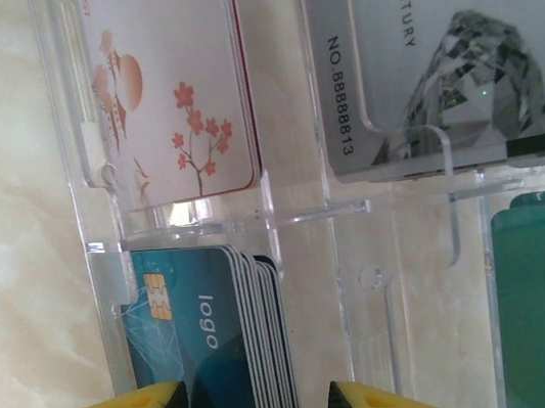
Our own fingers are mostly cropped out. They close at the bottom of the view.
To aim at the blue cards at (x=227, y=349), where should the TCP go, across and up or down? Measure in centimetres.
0.6 centimeters to the left; 2.1 centimeters up
